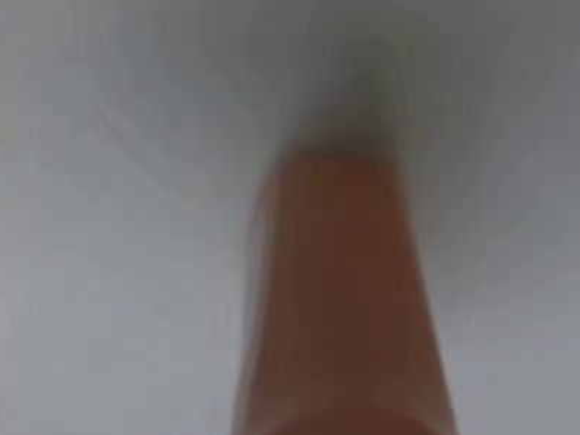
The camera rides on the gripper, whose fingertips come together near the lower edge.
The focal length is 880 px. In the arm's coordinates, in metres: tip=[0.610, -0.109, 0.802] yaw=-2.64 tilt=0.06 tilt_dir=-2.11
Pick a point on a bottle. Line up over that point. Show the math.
Bottle: pixel (336, 330)
Where the gripper would land: (305, 238)
Error right in the picture ≈ 0.000 m
Error up in the picture ≈ 0.017 m (measured parallel to the ground, though from here the point appears below the landing spot)
Picture right, in the arm's axes = (cos(yaw), sin(yaw)) = (cos(-2.64), sin(-2.64)) = (-0.877, -0.481)
Picture up, in the arm's axes = (-sin(yaw), cos(yaw)) = (0.481, -0.877)
Move = error right · picture right + error up · picture up = 0.000 · (-0.877, -0.481) + 0.017 · (0.481, -0.877) = (0.008, -0.015) m
New position = tip + move = (0.610, -0.109) + (0.008, -0.015) = (0.618, -0.124) m
Length of the move = √(0.008² + (-0.015)²) = 0.017 m
Lined up before moving (within 0.02 m)? 0.017 < 0.02, so yes
